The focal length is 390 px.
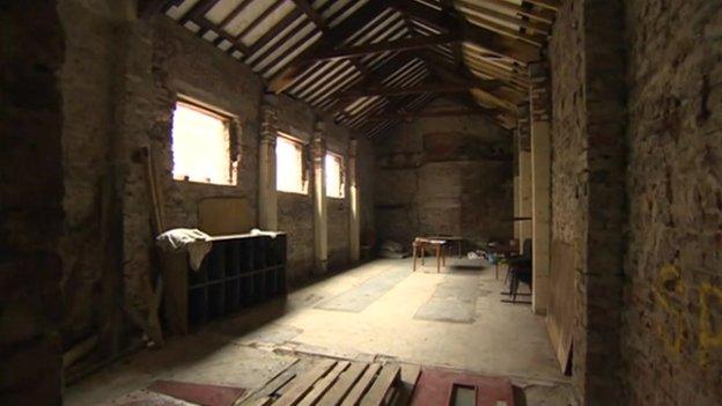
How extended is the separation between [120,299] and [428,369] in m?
3.11

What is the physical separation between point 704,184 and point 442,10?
5160mm

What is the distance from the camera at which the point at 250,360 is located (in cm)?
365

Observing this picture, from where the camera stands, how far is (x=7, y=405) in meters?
1.00

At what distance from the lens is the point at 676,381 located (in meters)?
1.94

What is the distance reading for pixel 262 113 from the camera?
6793mm

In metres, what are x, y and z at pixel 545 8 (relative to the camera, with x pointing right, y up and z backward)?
(2.02, 2.13, -4.31)

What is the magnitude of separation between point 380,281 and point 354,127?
4878 mm

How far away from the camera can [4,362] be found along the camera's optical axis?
100 cm

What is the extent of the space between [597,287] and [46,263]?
9.91 feet

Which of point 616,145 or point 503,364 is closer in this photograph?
point 616,145

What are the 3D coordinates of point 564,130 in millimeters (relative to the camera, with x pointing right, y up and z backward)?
(2134, 766, -4145)

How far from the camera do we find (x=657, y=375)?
2131mm

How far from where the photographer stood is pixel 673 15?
6.35ft

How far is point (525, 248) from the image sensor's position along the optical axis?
646cm

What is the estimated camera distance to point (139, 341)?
3949mm

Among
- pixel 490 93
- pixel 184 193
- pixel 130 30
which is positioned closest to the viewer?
pixel 130 30

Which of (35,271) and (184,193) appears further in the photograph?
(184,193)

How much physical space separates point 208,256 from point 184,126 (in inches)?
72.7

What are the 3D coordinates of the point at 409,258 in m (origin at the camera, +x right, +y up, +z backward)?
(1.42, -1.64, -11.62)

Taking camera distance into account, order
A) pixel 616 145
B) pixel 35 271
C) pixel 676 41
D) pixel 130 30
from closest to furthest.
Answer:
pixel 35 271 → pixel 676 41 → pixel 616 145 → pixel 130 30

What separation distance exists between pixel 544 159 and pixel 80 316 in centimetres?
561

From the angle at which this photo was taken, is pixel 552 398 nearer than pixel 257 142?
Yes
